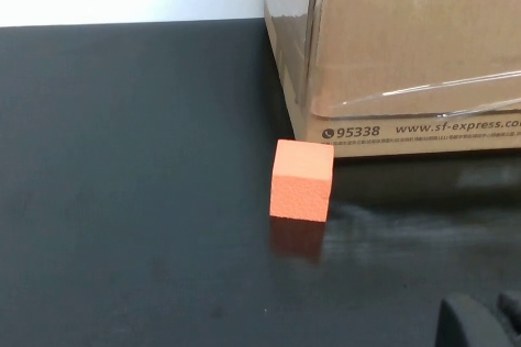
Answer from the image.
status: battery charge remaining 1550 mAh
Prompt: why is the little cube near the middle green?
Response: it's not green, it's orange

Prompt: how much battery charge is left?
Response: 1550 mAh

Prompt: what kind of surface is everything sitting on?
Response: a dark, shiny flat surface

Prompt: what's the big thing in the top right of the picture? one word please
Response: box

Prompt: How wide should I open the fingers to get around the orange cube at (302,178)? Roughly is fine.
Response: Around 38 mm

